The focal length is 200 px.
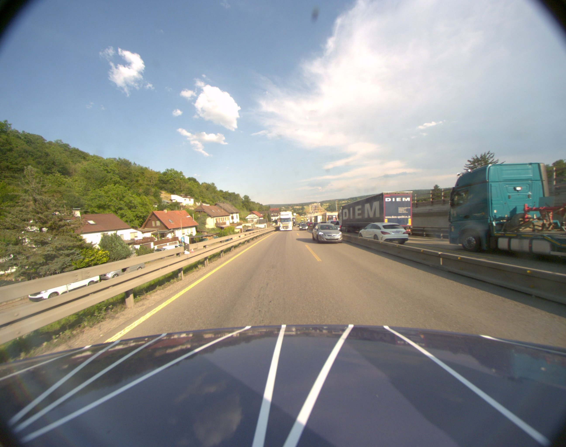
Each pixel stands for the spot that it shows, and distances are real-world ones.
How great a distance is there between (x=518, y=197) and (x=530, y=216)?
915 millimetres

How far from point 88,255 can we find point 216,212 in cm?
4503

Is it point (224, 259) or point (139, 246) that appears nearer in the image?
point (224, 259)

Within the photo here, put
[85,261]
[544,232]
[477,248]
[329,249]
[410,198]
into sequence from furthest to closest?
[85,261]
[410,198]
[329,249]
[477,248]
[544,232]

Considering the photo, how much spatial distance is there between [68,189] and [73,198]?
8422 millimetres

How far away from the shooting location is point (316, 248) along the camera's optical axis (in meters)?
12.2

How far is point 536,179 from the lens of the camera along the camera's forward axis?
26.8 feet

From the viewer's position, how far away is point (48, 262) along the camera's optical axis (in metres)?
21.7

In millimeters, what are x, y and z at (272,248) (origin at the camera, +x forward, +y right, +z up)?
(13137, -794, -1480)

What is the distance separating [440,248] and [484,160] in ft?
333

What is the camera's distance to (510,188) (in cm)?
819

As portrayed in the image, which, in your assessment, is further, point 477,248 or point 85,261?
point 85,261

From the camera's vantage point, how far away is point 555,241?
6245 mm

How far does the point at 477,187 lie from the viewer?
8708 mm

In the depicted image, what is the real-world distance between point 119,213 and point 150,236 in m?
8.75

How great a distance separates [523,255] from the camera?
23.3ft

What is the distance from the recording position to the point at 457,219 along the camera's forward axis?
9.75 metres

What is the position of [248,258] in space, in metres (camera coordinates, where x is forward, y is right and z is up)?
(9.50, -1.69, -1.57)

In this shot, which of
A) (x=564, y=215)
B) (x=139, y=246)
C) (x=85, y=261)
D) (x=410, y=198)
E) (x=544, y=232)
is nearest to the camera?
(x=564, y=215)

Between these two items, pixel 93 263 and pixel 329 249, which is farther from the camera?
pixel 93 263

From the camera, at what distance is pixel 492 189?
8.15 metres

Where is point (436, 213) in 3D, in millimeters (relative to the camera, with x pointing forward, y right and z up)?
(22417, 17231, 1350)

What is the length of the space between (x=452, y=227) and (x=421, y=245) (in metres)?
2.65
